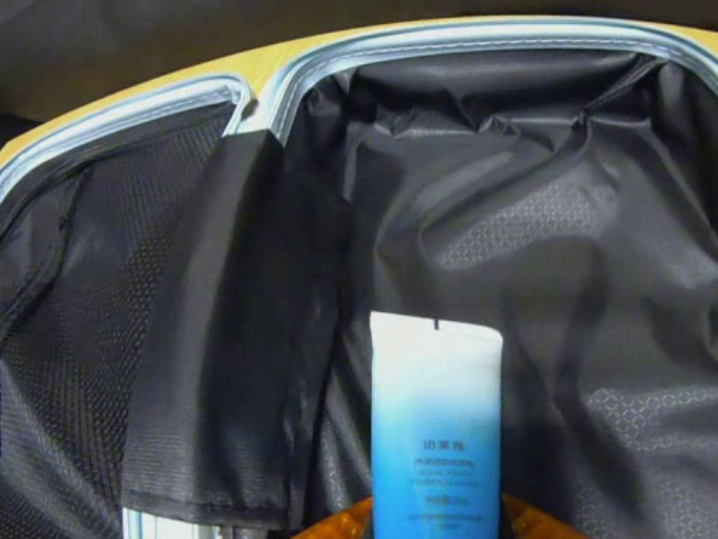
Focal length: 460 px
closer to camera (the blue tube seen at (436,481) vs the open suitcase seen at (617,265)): the blue tube
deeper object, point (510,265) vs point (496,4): point (496,4)
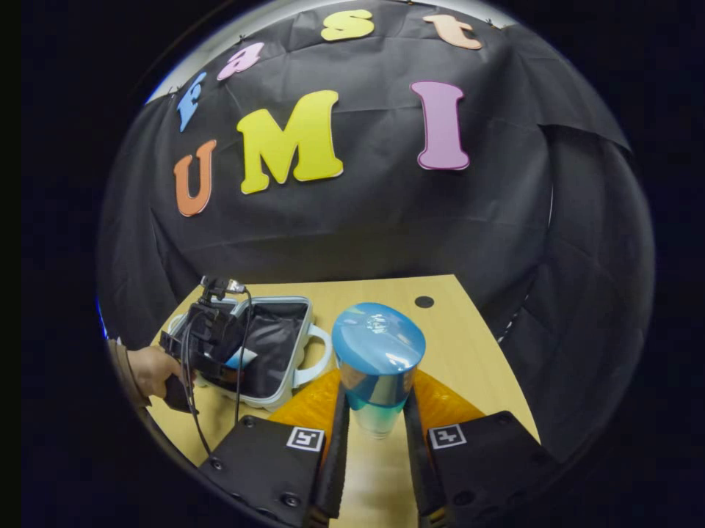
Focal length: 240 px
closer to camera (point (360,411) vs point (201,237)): point (360,411)
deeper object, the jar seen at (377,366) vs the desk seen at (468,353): the desk
